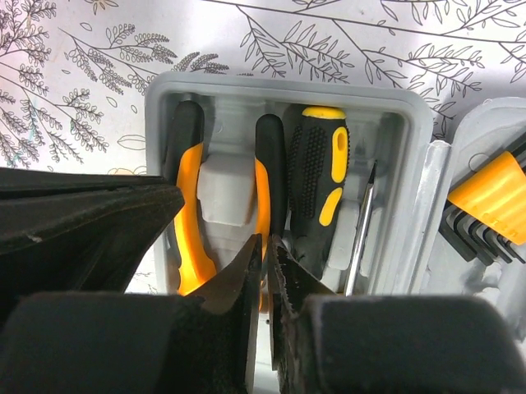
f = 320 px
How far sideways must you move the gripper to be aligned with the orange-and-black pliers?
0.033 m to the left
Where along the depth axis is the screwdriver located at (318, 155), counting from the camera?
0.129 m
From this vantage point, how far off is the orange-and-black pliers?
0.138 m
Is the screwdriver located at (318, 155) leftward or rightward of the gripper?
right
